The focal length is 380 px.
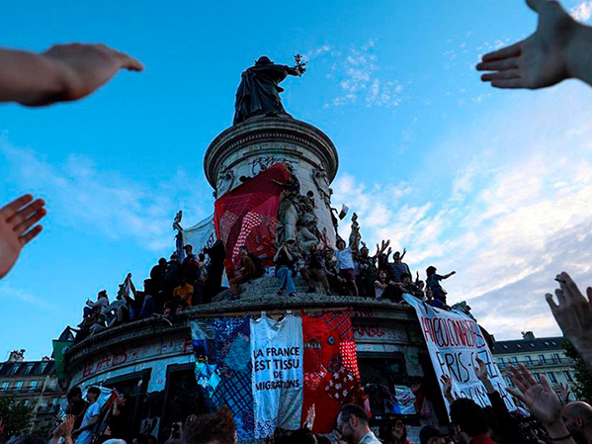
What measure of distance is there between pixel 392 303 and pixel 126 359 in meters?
7.96

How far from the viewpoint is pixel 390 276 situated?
48.0 ft

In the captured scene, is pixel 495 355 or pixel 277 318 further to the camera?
pixel 495 355

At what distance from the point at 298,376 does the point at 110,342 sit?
613 cm

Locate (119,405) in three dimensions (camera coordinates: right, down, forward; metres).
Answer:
(-3.99, 4.14, 8.48)

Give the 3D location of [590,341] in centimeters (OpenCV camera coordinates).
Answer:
(178, 72, 226)

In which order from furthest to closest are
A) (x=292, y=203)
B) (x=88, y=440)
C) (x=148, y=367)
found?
(x=292, y=203)
(x=148, y=367)
(x=88, y=440)

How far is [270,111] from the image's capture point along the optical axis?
811 inches

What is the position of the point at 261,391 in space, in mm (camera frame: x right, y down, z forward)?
(-792, 3863, 8583)

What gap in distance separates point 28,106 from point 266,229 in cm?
1371

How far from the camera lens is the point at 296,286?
12378 mm

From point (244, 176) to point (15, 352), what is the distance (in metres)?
77.0

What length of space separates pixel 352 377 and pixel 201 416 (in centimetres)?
712

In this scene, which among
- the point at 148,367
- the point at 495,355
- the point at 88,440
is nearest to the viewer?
the point at 88,440

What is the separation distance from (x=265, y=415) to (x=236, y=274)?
6.39 metres

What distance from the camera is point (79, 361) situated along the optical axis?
12189mm

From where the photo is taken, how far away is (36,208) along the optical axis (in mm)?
1951

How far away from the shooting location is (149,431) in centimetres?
910

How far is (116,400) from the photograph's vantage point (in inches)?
333

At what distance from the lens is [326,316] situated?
9.87 m

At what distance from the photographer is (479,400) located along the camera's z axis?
957cm

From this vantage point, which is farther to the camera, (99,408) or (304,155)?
(304,155)
